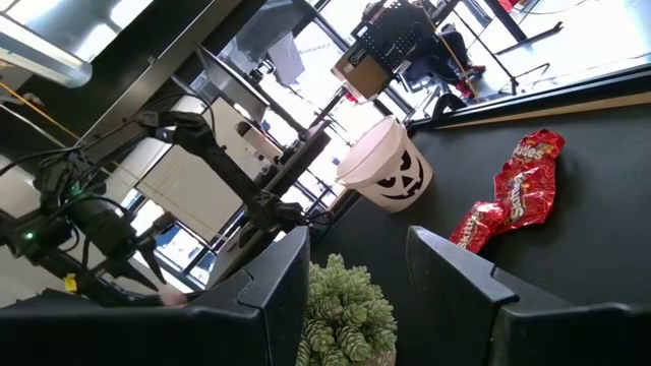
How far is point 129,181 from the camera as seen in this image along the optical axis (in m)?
3.347

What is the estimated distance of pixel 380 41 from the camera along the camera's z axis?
2339 mm

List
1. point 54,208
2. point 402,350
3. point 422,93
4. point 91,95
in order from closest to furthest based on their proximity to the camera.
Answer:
point 402,350
point 54,208
point 422,93
point 91,95

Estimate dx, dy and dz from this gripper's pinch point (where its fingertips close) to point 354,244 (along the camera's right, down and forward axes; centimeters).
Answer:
(3.3, 9.5, 50.8)

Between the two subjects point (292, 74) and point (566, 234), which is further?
point (292, 74)

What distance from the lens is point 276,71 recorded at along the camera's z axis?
127.49 inches

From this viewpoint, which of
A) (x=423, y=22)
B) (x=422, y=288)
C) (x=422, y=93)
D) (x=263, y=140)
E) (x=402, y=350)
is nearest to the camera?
(x=422, y=288)

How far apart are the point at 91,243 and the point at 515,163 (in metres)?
0.638

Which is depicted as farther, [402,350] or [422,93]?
[422,93]

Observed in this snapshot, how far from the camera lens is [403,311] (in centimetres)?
37.8

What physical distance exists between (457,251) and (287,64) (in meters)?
3.453

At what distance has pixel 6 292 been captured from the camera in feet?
8.460

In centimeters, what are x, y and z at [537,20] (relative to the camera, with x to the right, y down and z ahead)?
(191.2, -150.8, 302.8)

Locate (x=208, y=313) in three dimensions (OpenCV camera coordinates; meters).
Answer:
(-0.015, 0.015, 0.039)

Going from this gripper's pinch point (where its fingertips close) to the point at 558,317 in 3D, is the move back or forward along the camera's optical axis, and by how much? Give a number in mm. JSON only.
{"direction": "back", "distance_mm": 64}

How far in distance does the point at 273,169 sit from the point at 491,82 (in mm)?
2448

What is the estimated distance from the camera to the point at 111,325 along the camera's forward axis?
35mm

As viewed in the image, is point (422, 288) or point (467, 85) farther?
point (467, 85)

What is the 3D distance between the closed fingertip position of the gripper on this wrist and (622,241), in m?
0.249

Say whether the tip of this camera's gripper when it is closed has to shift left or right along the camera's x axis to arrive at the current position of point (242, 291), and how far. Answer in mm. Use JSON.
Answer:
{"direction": "left", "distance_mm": 28}

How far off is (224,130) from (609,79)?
2783mm

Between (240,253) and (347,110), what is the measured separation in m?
2.400

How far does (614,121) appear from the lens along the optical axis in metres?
0.331

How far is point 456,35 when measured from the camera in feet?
9.054

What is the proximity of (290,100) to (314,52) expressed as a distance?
56.7 centimetres

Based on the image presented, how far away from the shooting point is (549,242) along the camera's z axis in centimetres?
29.2

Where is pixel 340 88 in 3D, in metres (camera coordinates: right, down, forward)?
(0.100, -1.019, 3.554)
